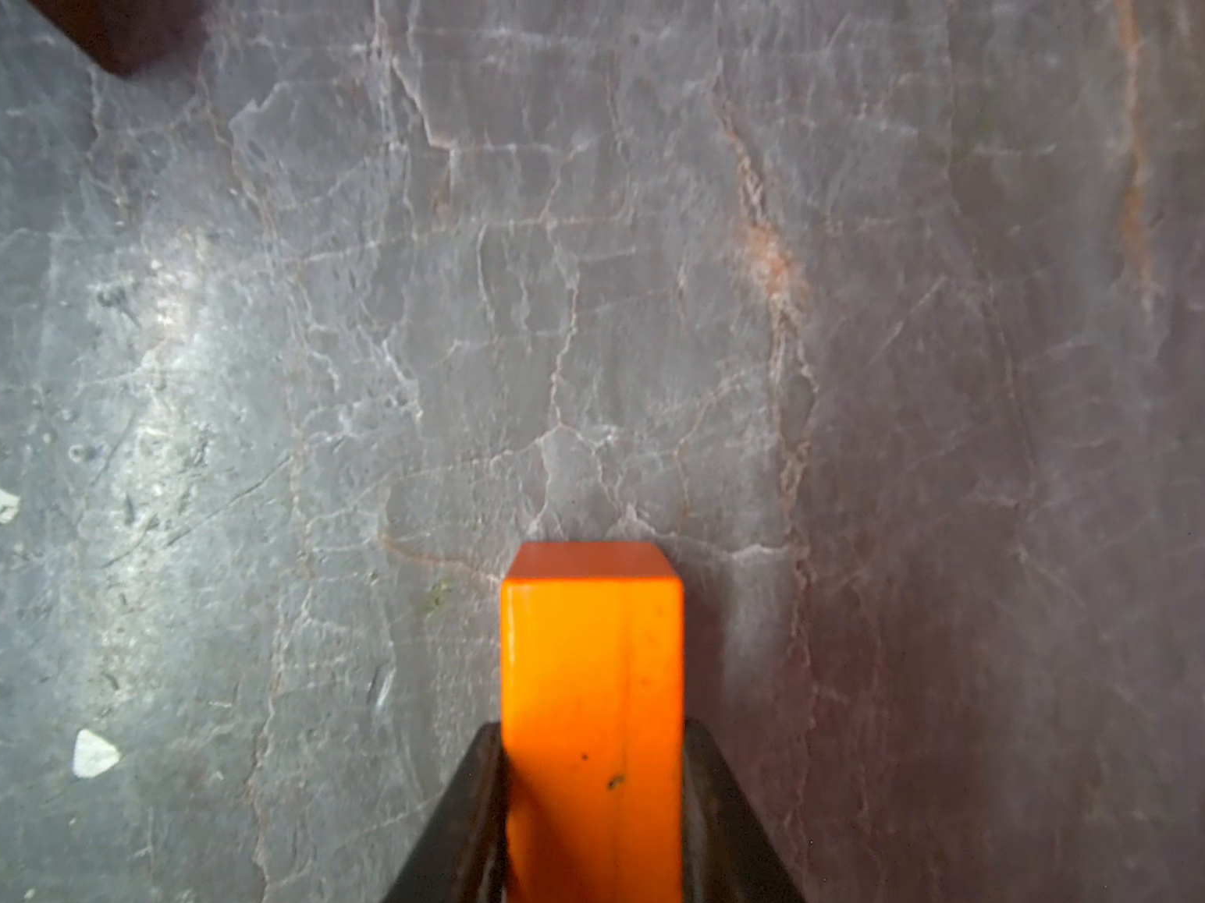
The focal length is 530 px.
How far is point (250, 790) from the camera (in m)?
0.108
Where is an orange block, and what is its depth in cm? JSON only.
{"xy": [591, 599], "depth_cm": 8.2}
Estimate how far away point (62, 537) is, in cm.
10.1
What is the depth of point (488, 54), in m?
0.108
